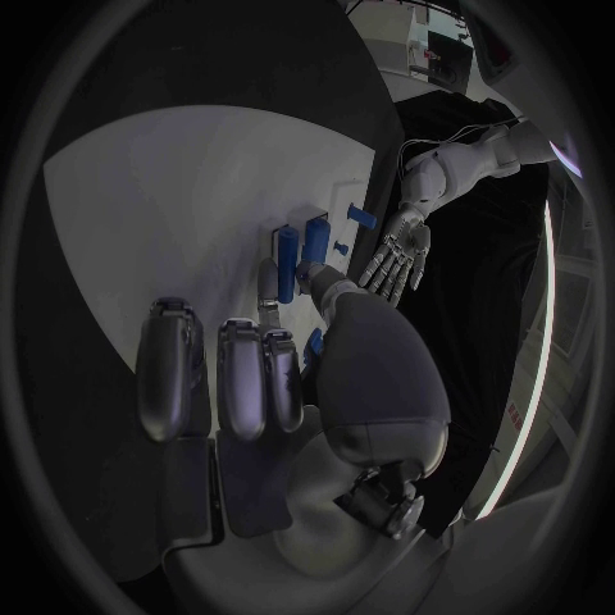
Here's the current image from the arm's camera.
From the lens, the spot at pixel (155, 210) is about 6.6 centimetres away.
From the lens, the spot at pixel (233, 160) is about 9.0 centimetres away.
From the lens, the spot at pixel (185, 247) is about 9.0 centimetres away.
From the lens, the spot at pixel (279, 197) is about 13.9 centimetres away.
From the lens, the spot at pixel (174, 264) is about 8.8 centimetres away.
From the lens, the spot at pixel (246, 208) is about 11.6 centimetres away.
